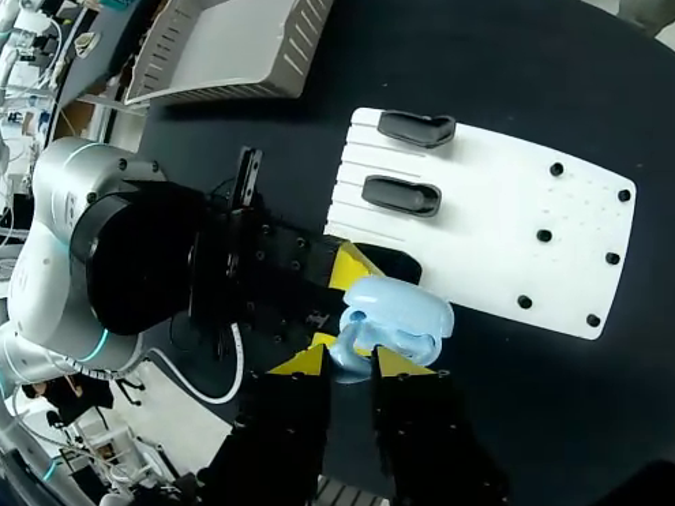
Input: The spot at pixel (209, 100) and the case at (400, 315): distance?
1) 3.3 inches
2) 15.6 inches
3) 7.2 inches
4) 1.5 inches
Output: 2
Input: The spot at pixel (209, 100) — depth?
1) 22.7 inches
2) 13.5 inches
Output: 2
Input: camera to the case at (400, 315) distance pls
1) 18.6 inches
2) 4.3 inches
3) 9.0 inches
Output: 2
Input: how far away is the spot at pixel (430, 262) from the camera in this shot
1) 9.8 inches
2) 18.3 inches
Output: 1
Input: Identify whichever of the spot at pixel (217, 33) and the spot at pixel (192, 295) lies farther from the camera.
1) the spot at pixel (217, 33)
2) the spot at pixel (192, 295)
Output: 1
